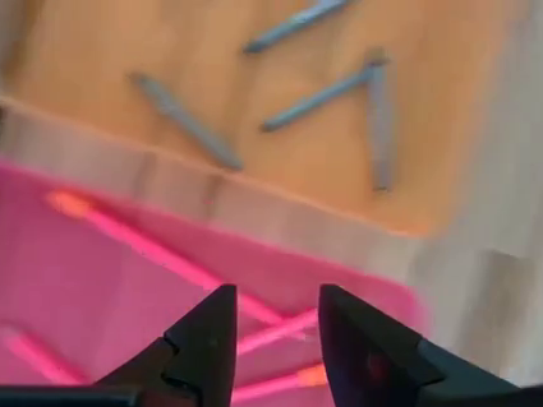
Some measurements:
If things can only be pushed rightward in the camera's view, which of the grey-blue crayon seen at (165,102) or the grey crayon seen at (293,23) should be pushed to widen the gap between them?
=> the grey crayon
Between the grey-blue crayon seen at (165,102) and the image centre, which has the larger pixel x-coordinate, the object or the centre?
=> the centre
